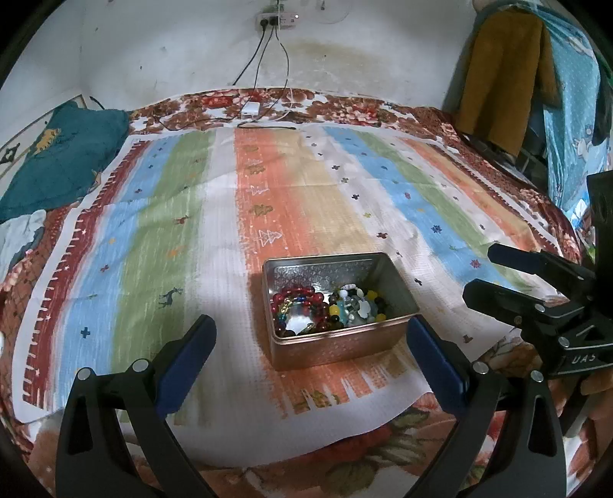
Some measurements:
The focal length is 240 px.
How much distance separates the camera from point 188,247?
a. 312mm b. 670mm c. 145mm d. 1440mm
a
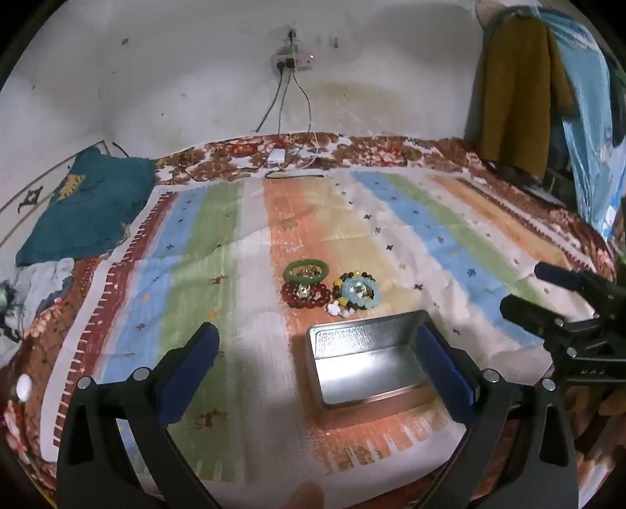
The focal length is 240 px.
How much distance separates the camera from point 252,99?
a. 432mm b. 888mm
b
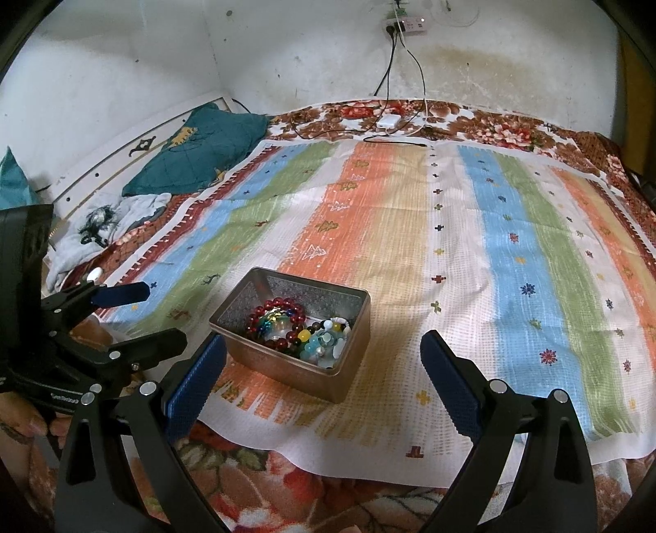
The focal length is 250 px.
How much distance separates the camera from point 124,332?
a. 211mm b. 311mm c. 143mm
b
